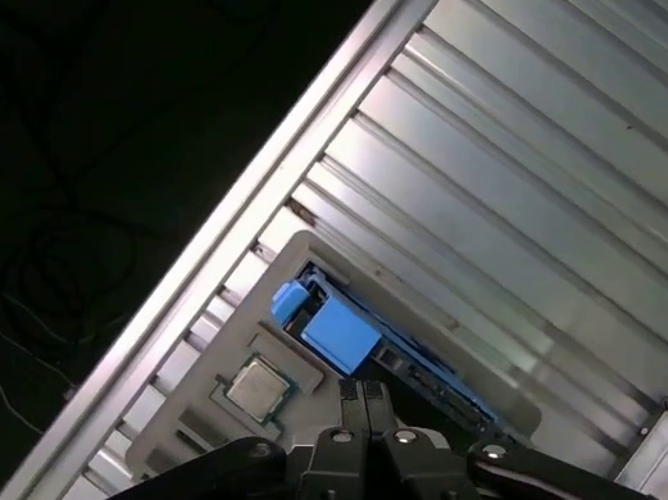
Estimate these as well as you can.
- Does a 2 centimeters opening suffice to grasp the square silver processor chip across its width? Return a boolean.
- false
